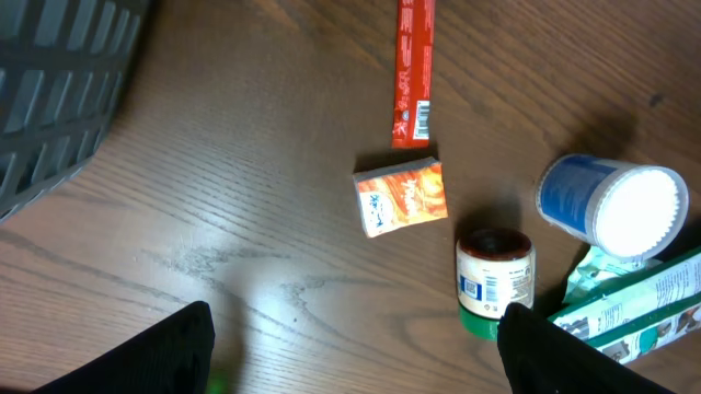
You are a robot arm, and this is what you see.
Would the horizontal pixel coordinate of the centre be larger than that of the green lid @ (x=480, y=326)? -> no
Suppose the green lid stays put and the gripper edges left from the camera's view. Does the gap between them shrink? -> no
